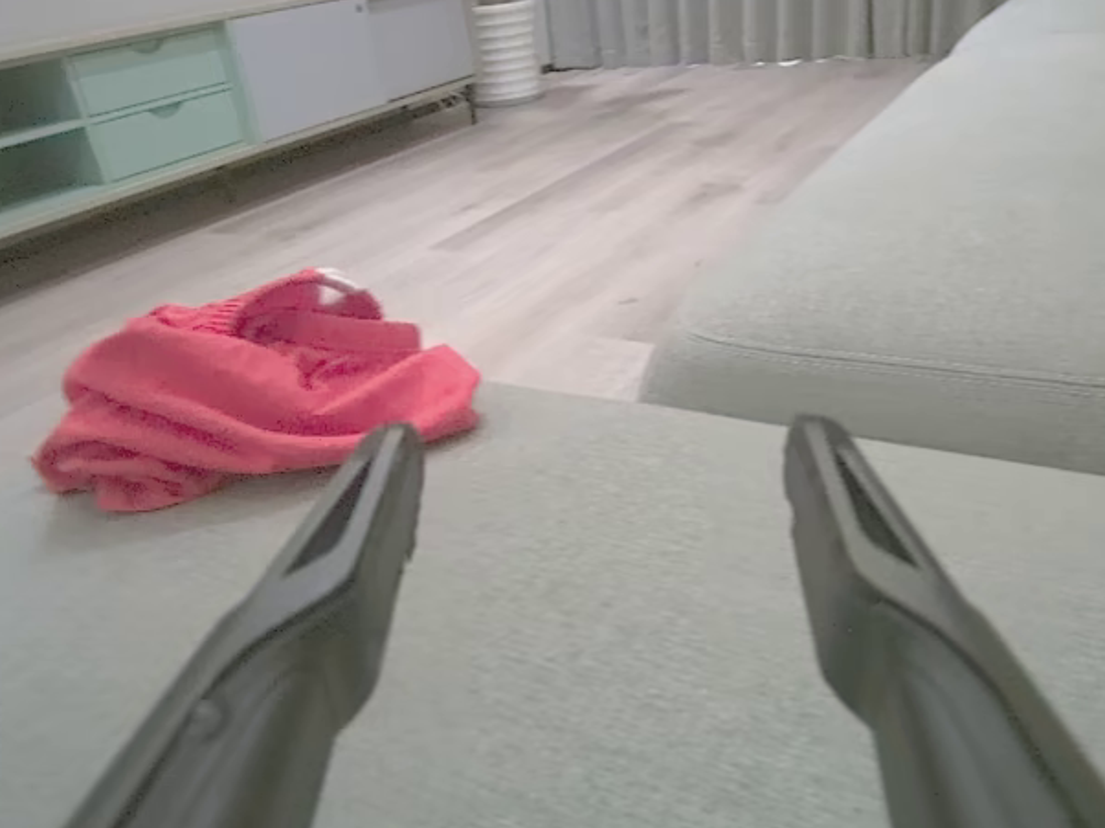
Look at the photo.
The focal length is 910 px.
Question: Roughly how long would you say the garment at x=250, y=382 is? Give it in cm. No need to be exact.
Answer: 17 centimetres

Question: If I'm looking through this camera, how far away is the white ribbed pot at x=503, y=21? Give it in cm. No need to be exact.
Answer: 333 centimetres

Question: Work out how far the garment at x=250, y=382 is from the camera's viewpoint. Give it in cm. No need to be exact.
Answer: 38 centimetres

